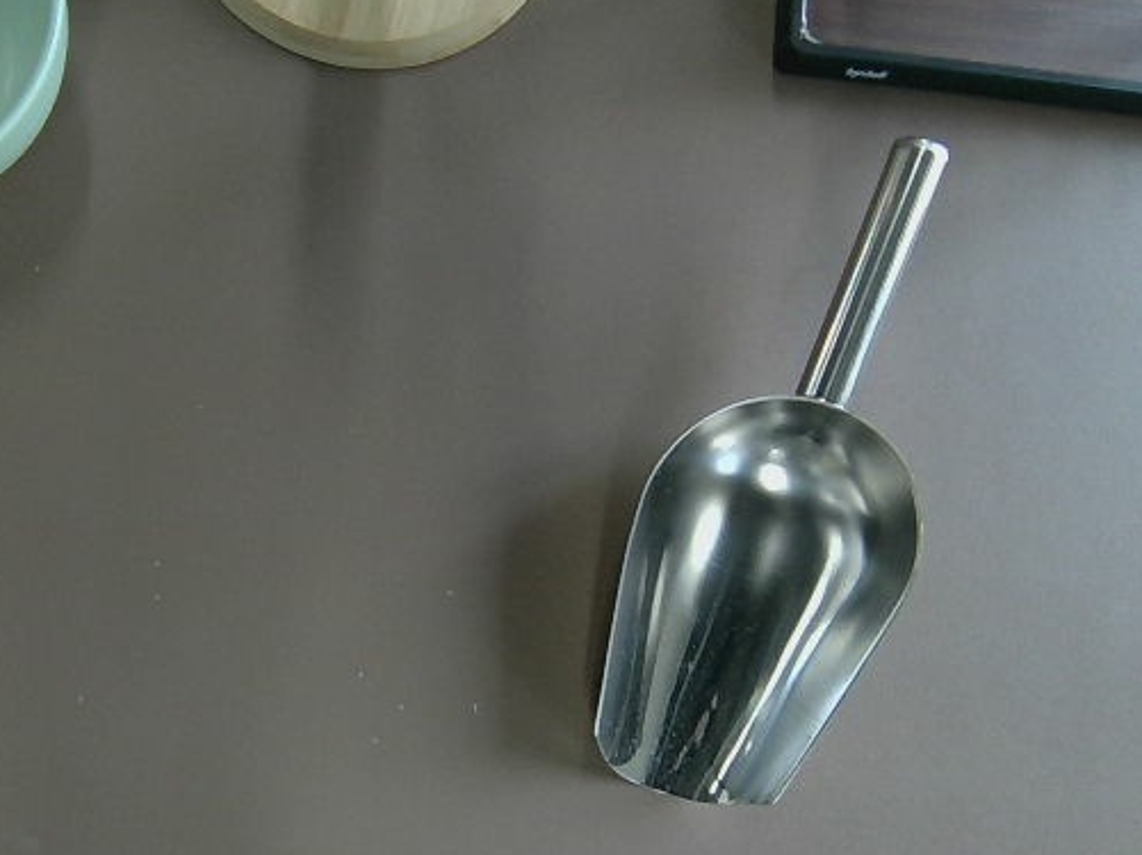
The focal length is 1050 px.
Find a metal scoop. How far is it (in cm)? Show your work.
Pixel: (760, 607)
Endpoints: (683, 433), (915, 499)
Span in pixels = sqrt((915 - 683)^2 + (499 - 433)^2) = 241 px
Real span ≈ 8.0 cm
Depth = focal length * real span / span in pixels = 1050 * 8.0 / 241 = 34.9 cm
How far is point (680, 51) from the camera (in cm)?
40.7
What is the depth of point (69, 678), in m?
0.374
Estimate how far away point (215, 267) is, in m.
0.387
